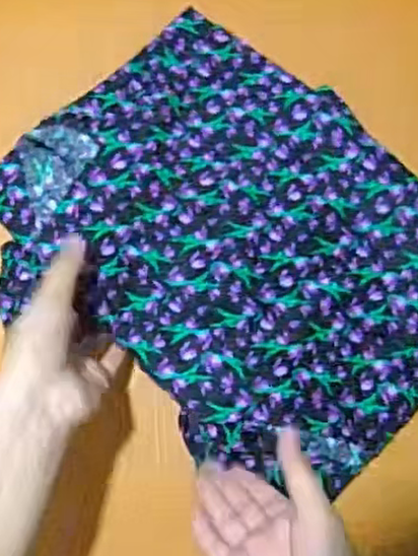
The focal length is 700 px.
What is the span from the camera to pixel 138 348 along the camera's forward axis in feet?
1.485

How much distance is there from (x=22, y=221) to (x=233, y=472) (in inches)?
9.02

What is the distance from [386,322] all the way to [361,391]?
50 mm

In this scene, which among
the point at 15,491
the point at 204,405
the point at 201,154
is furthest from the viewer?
the point at 201,154

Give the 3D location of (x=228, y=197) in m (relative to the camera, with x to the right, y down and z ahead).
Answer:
(0.014, -0.056, 0.487)

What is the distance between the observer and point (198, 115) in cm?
51.2

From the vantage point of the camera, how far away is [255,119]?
510 millimetres

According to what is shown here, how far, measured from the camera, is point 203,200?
0.483 m

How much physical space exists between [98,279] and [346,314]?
0.556 feet

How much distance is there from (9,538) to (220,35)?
1.265ft

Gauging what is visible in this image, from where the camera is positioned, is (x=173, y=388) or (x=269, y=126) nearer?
(x=173, y=388)

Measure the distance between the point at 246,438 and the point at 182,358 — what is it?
0.067 meters

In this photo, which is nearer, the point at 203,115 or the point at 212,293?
the point at 212,293

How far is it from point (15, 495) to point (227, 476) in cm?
16.6

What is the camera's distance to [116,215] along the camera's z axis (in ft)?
1.550

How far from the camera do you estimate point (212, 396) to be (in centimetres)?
44.6

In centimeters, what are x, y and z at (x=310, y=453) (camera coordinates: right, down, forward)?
(6.6, 11.4, 45.0)

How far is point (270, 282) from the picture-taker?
0.472 m

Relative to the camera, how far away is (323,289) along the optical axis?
476 mm

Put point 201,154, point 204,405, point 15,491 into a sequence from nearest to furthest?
point 15,491
point 204,405
point 201,154

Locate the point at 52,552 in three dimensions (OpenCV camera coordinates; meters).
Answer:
(-0.108, 0.189, 0.479)

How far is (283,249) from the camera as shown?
18.88 inches

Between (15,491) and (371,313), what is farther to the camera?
(371,313)
